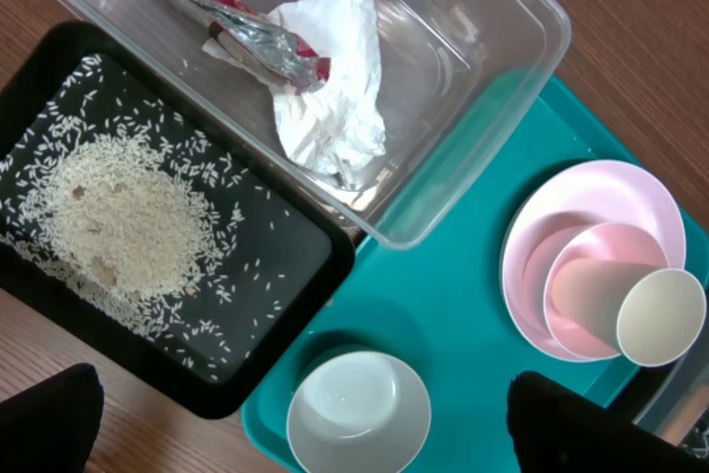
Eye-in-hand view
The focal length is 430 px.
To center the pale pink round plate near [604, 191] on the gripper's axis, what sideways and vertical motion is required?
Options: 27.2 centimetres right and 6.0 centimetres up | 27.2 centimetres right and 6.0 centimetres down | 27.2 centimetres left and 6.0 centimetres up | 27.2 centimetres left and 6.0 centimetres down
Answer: 27.2 centimetres right and 6.0 centimetres down
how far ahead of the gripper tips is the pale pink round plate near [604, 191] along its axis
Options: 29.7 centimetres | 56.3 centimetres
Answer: 29.7 centimetres
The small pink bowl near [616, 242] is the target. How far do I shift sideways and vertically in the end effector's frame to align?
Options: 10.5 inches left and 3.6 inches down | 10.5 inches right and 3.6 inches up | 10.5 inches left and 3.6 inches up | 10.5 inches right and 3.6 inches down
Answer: 10.5 inches right and 3.6 inches down
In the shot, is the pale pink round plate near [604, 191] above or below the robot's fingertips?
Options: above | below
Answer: above
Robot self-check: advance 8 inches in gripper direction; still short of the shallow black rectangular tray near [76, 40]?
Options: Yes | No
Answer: Yes
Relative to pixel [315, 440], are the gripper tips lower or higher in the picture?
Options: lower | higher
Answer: higher
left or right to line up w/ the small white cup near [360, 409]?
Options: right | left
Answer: right
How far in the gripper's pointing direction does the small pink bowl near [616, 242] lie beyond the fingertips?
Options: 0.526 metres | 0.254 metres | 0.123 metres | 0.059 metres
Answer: 0.254 metres
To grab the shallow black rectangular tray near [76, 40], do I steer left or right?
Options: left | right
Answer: left
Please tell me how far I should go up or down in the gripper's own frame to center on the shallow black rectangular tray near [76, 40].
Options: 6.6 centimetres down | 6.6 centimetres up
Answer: 6.6 centimetres up
